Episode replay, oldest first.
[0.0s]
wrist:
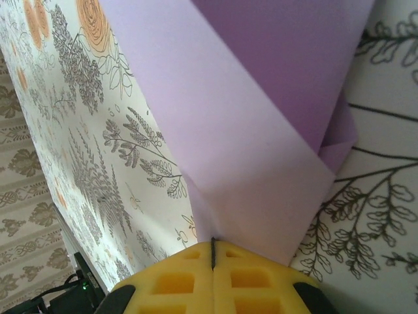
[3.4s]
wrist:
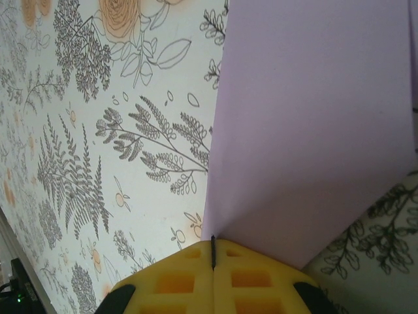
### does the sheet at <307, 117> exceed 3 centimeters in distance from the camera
Yes

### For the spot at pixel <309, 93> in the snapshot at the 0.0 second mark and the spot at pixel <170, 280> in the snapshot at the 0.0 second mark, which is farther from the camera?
spot at pixel <170, 280> in the snapshot at the 0.0 second mark

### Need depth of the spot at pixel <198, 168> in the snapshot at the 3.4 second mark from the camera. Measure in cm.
9.7

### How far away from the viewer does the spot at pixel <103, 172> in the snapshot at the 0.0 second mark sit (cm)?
18.5

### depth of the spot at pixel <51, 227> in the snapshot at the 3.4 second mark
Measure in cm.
25.5

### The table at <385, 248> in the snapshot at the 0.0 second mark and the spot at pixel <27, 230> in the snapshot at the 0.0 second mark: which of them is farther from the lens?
spot at pixel <27, 230> in the snapshot at the 0.0 second mark

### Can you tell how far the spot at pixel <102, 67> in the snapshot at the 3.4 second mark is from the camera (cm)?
13.6

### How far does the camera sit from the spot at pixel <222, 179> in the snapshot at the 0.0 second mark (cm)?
7.5

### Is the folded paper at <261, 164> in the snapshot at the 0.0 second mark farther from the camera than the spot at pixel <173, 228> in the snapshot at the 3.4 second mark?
No

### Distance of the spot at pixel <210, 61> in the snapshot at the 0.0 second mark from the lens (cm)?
6.2

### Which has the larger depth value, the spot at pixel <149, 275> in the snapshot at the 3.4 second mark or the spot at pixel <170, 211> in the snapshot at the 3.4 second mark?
spot at pixel <170, 211> in the snapshot at the 3.4 second mark

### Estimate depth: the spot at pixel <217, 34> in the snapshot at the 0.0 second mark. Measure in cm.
5.7

